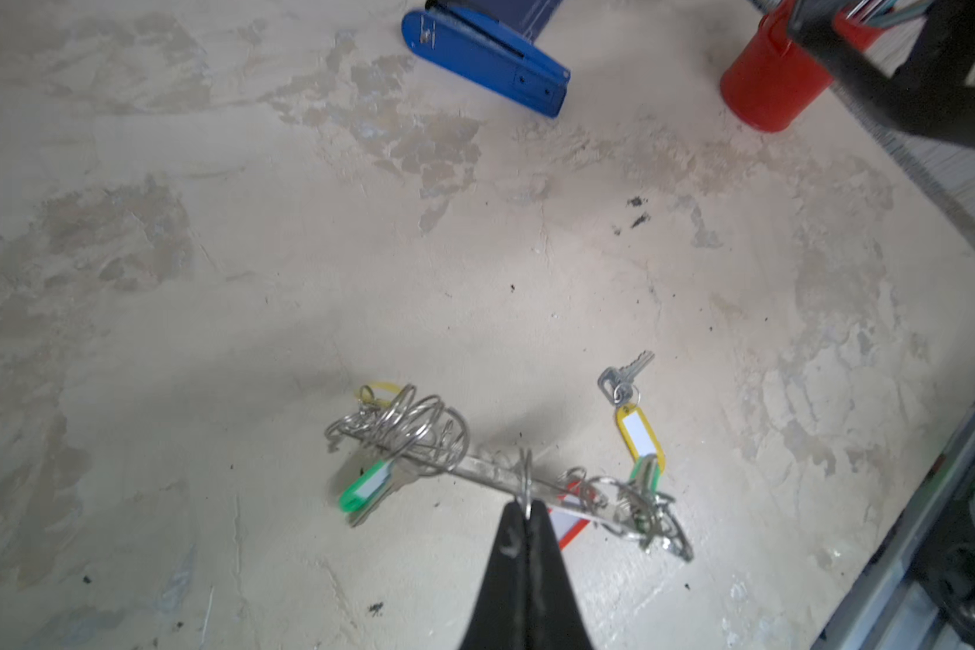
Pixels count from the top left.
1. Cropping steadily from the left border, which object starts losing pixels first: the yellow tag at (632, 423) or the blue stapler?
the blue stapler
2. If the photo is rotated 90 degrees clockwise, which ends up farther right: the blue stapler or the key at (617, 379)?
the blue stapler
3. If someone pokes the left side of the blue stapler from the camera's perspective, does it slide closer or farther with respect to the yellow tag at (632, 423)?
closer
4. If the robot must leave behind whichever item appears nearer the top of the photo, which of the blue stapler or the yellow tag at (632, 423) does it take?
the yellow tag
